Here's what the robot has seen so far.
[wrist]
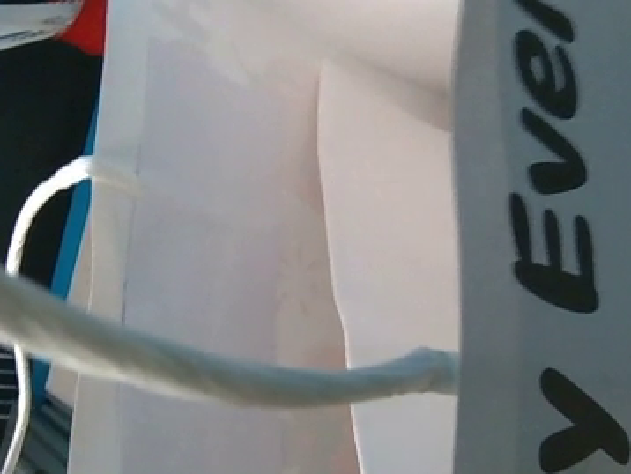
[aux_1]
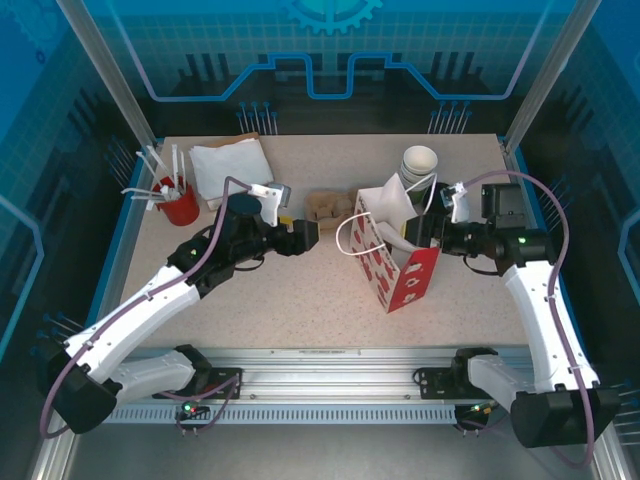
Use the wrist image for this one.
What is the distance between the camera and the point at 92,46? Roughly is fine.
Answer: 650 mm
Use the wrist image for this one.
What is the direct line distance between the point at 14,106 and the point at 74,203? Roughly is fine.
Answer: 126 mm
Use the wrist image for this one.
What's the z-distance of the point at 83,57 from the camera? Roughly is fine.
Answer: 857 mm
